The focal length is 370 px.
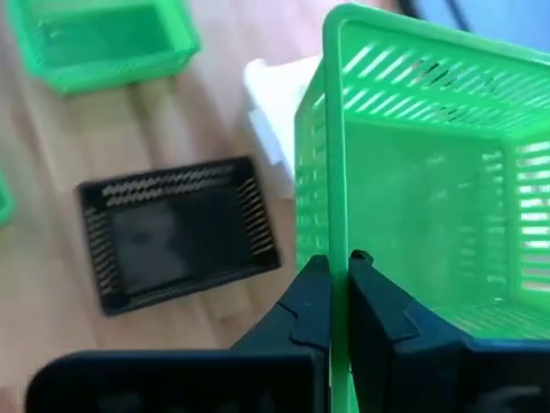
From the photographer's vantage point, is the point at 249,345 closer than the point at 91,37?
Yes

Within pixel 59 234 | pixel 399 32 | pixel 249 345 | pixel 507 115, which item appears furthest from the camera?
pixel 59 234

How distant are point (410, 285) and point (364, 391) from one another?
11.6cm

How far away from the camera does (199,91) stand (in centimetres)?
42.8

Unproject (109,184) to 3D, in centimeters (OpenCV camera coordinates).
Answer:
(-14.1, -1.9, 32.7)

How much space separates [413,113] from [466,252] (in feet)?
0.258

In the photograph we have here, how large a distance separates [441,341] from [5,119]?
1.407 feet

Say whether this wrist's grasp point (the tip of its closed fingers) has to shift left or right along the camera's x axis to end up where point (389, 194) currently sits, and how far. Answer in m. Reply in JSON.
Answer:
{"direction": "right", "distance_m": 0.039}

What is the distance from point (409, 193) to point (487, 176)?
52mm

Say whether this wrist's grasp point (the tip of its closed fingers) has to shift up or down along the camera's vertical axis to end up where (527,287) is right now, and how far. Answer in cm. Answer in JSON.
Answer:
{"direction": "down", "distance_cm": 2.5}

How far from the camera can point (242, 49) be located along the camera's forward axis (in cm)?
45.7

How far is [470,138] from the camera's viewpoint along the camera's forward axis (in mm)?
195

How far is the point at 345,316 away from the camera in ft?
0.301

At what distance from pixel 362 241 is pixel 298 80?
0.281 metres

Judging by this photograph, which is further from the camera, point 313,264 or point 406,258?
point 406,258

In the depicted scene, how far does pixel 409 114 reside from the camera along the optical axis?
0.580 feet

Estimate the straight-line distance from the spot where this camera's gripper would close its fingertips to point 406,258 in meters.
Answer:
0.087

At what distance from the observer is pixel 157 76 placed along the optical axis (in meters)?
0.409

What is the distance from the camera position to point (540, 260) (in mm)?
187

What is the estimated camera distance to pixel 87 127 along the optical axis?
384 mm

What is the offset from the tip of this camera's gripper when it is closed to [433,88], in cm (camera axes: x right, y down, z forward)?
(5.1, -6.9, 4.7)

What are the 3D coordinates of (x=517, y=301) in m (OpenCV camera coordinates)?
(0.131, 0.051, 0.192)

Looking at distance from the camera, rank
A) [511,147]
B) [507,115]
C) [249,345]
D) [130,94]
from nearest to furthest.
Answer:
[249,345] → [507,115] → [511,147] → [130,94]

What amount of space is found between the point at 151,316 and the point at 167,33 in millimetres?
306

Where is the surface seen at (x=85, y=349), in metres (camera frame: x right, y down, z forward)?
(-0.167, 0.126, 0.337)

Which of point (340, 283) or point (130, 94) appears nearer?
point (340, 283)

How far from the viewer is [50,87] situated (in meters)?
0.384
